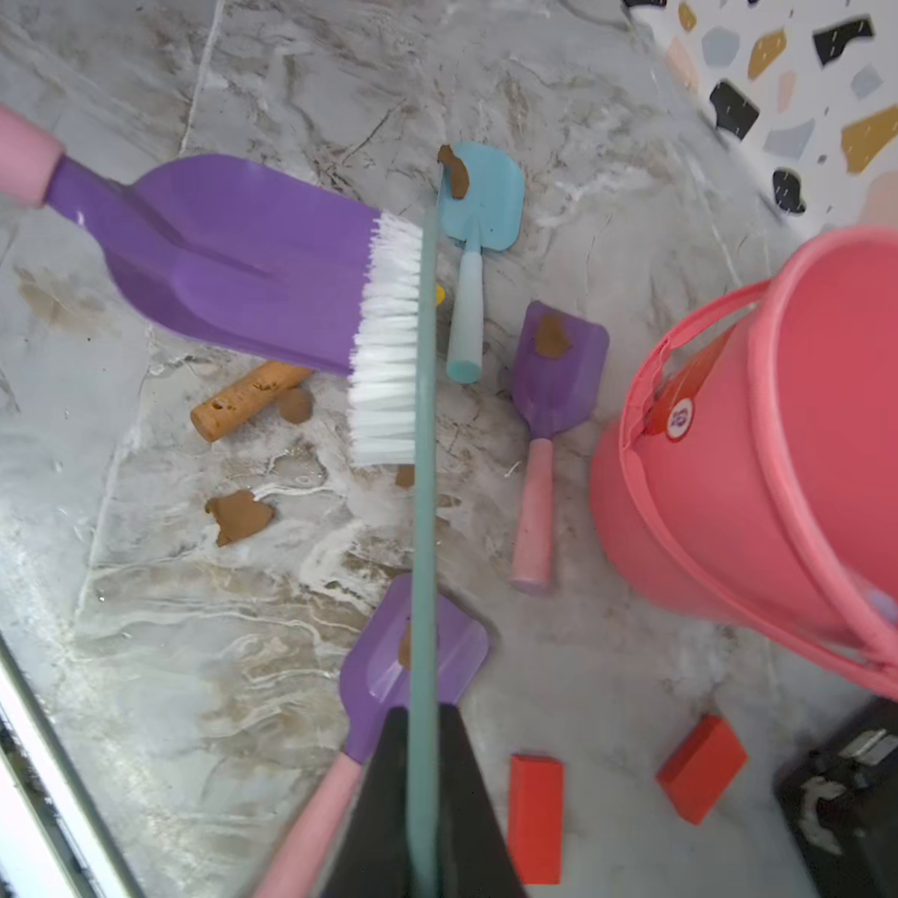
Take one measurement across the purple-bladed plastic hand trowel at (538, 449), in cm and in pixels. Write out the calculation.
Real size ≈ 18.2 cm
Edges: (512, 561), (570, 315)
Size in pixels = √((570 - 512)² + (561 - 315)²) = 253 px
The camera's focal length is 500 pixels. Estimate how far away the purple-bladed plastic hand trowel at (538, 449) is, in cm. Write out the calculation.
Depth = focal length · real size / size in pixels = 500 · 18.2 / 253 = 36.0 cm
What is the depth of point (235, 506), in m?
0.311
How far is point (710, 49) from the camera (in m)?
0.519
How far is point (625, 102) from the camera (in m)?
0.496
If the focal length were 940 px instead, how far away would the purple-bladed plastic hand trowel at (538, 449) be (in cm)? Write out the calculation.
Depth = focal length · real size / size in pixels = 940 · 18.2 / 253 = 67.6 cm
